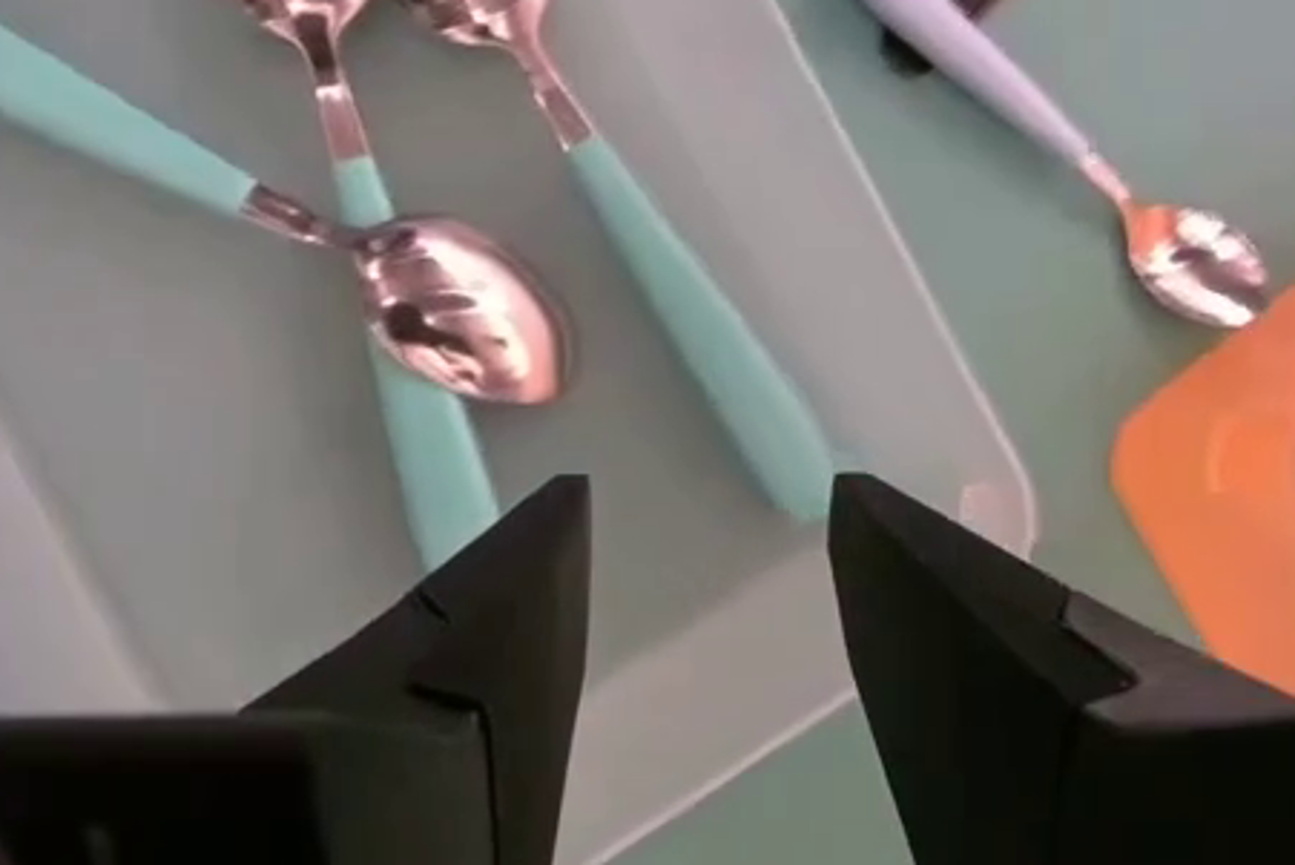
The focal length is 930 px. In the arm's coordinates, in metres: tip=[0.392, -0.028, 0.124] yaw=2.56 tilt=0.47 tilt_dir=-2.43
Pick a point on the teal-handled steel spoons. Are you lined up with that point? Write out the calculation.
Teal-handled steel spoons: at (466, 314)
Where the gripper would land: (623, 493)
Offset right in the image ≈ -0.038 m
Offset up in the image ≈ 0.041 m
Image right, in the arm's axes = (cos(yaw), sin(yaw)) = (cos(2.56), sin(2.56)) = (-0.836, 0.549)
Image up, in the arm's axes = (-sin(yaw), cos(yaw)) = (-0.549, -0.836)
Move = offset right * image right + offset up * image up = -0.038 * (-0.836, 0.549) + 0.041 * (-0.549, -0.836) = (0.009, -0.055) m
Target = tip + move = (0.392, -0.028) + (0.009, -0.055) = (0.401, -0.083) m
Length of the move = sqrt(0.009^2 + (-0.055)^2) = 0.056 m
Lined up (within 0.02 m)? 0.056 >= 0.02, so no
